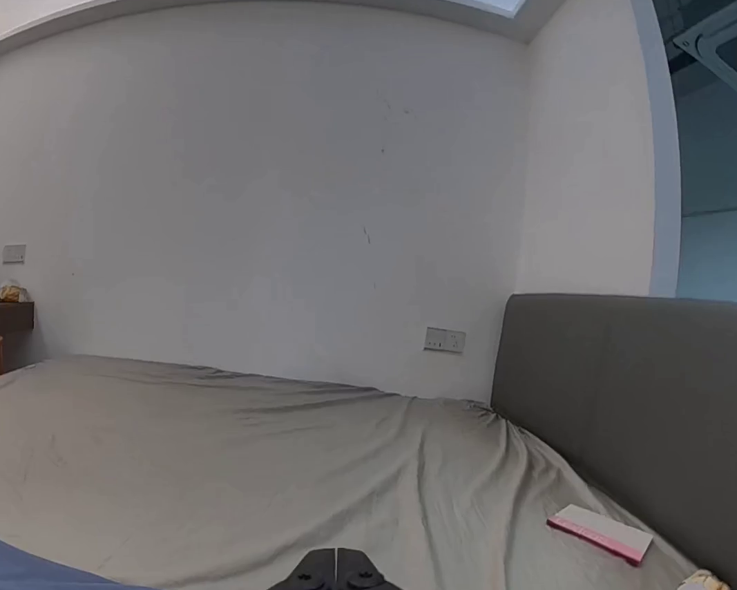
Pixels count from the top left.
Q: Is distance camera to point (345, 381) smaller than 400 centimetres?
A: Yes
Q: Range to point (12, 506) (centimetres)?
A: Looks like 38.4 centimetres.
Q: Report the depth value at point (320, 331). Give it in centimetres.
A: Point (320, 331) sits about 162.5 centimetres away.
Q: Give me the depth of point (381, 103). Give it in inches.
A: Maybe 65.8 inches.
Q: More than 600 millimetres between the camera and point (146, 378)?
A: Yes
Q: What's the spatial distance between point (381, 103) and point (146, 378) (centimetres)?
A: About 150.6 centimetres, straight-line.
